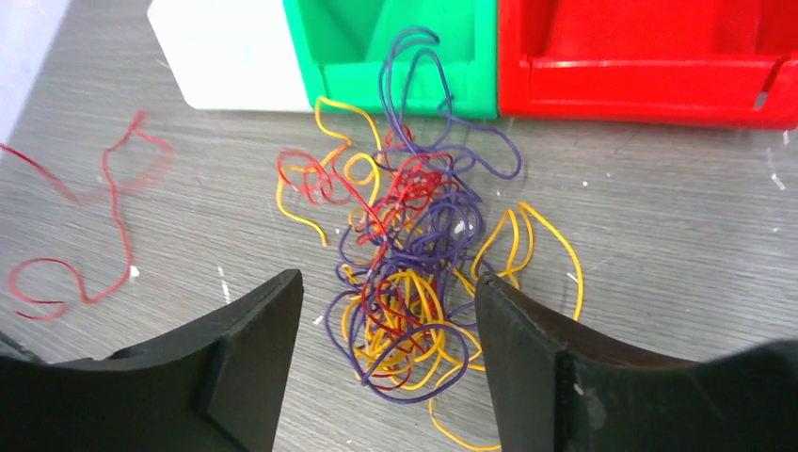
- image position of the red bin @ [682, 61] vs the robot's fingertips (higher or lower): Higher.
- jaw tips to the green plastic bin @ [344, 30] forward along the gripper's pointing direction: 188 millimeters.
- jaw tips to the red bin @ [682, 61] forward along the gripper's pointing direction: 76 millimeters.
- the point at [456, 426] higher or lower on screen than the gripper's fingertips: Lower.
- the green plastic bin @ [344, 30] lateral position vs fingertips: Left by 28 millimeters.
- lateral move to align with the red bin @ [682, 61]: Right by 121 millimeters.
